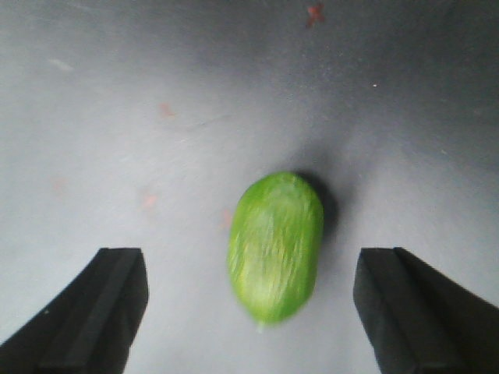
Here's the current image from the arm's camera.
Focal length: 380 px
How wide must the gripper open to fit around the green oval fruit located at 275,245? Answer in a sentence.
Edge to edge, the green oval fruit located at 275,245 spans 49 mm.

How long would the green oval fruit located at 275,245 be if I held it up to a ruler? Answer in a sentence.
In the real world, the longest dimension of the green oval fruit located at 275,245 is about 84 mm.

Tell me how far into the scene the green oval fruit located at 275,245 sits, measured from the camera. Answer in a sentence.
The green oval fruit located at 275,245 has a depth from the camera of 197 mm.

